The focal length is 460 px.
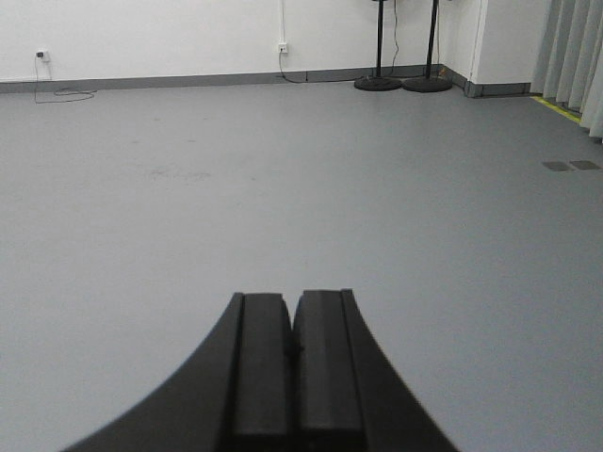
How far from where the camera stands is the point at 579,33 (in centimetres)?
271.3

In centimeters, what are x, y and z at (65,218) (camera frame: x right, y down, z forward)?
(-96.2, 5.2, 201.0)

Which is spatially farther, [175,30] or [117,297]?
[175,30]

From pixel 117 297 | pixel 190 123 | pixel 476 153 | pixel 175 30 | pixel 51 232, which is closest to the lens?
pixel 117 297

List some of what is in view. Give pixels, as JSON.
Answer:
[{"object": "cable", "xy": [72, 92]}]

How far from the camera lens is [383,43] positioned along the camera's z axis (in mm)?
3812

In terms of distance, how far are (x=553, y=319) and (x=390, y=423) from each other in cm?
148.2

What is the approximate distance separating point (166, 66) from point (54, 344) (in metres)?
3.068

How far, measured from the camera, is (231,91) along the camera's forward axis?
3785 mm

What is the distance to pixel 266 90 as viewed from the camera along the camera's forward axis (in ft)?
12.373

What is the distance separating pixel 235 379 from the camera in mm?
106

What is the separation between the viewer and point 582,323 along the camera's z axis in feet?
4.364

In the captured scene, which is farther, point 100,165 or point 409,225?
point 100,165

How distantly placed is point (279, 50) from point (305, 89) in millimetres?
429

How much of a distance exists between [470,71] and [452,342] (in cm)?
261.7

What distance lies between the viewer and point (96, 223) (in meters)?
1.956

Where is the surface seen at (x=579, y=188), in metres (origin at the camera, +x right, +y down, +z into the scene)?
(1.271, -0.080, 2.060)

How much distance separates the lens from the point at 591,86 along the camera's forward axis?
2.530 meters
